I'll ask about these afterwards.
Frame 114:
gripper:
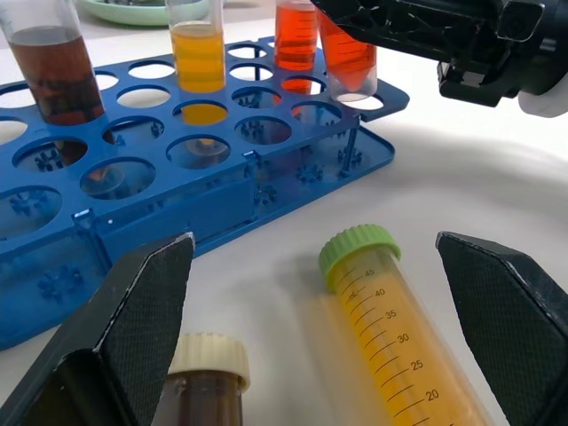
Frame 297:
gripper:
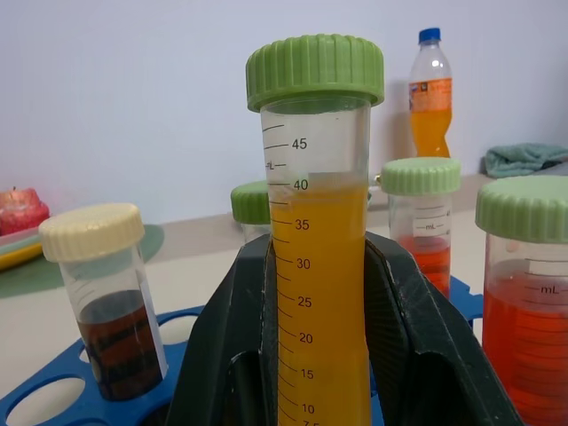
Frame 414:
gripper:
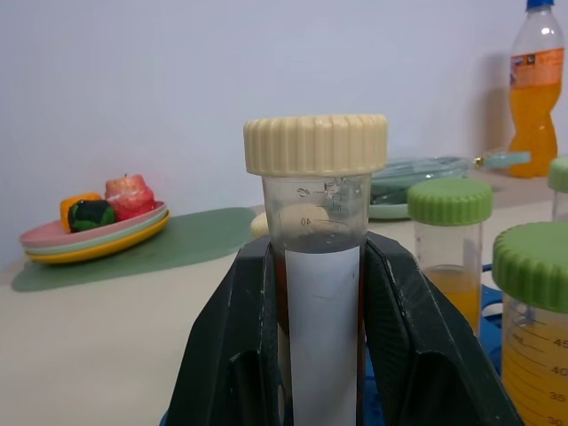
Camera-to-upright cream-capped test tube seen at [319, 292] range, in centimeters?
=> 8.0 centimetres.
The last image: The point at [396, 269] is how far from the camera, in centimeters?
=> 7.3 centimetres.
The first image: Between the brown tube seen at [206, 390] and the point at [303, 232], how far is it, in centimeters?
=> 10.2 centimetres.
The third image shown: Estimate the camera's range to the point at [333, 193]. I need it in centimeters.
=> 7.6 centimetres.
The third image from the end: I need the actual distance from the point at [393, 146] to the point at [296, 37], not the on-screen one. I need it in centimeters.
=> 9.8 centimetres.
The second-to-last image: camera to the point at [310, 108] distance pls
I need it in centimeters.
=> 7.9 centimetres.
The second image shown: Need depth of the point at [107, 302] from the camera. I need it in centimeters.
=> 13.5 centimetres.
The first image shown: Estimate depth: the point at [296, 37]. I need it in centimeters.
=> 22.8 centimetres.
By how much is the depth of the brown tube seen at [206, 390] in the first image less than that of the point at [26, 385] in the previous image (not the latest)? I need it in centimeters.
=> 5.5 centimetres.
